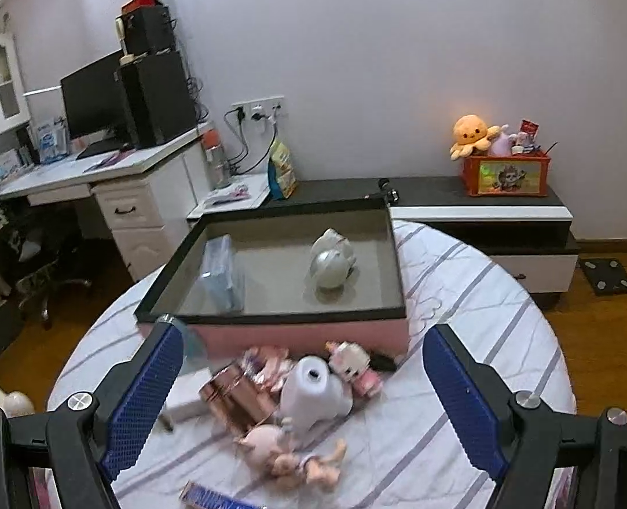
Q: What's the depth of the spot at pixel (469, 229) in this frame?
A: Roughly 1147 mm
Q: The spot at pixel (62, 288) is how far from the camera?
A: Roughly 1819 mm
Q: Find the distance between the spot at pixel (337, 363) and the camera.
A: Roughly 283 mm
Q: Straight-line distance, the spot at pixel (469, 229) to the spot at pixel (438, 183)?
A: Roughly 290 mm
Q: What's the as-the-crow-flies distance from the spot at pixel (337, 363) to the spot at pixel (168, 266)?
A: Roughly 255 mm
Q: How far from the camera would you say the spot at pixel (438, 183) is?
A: Roughly 1354 mm
